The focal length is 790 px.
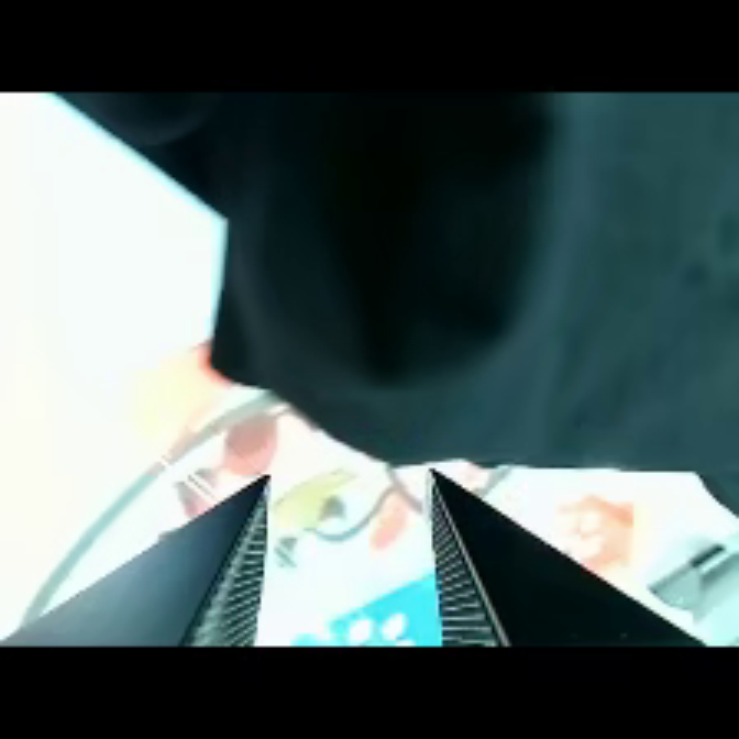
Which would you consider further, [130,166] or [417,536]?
[417,536]

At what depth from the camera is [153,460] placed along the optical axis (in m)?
0.31

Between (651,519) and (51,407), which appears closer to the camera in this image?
(51,407)

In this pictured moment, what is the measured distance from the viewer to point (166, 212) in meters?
0.28

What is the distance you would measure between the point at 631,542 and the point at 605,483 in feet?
0.22

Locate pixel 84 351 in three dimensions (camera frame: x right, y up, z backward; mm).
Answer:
(-91, 11, -278)

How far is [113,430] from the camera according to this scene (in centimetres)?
29.3

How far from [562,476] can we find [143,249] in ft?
0.95

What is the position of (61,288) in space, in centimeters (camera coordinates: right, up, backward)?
(-9.6, 3.2, -26.7)

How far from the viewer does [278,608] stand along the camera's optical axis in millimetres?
365

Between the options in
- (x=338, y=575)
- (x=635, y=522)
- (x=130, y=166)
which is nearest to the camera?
(x=130, y=166)

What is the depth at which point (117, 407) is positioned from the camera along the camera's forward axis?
291mm

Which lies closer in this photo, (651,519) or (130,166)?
(130,166)

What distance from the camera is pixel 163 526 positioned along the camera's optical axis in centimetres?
31.7

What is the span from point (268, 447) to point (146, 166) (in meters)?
0.13

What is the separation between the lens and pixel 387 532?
391mm

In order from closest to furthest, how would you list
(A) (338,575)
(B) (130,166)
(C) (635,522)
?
1. (B) (130,166)
2. (A) (338,575)
3. (C) (635,522)

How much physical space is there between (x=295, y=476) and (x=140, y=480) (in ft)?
0.23

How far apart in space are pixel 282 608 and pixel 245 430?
0.09 m

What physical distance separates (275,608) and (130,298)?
0.16 m

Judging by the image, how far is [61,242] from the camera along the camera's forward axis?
263mm

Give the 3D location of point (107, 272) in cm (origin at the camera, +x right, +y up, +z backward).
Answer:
(-8.2, 3.8, -27.4)

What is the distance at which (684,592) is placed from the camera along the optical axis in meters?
0.59
